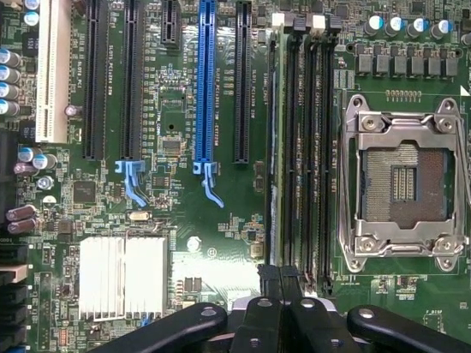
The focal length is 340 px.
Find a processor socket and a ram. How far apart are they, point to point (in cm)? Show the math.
Processor socket: pixel (406, 181), depth ≈ 19.7 cm
Ram: pixel (279, 157), depth ≈ 19.3 cm
Offset across the image ≈ 7.6 cm
Depth offset = 19.7 - 19.3 = 0.4 cm
Distance = √(offset across the image² + depth offset²) = √(7.6² + 0.4²) = 7.6 cm
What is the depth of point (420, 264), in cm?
19.9
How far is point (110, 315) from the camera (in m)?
0.181
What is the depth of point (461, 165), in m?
0.200
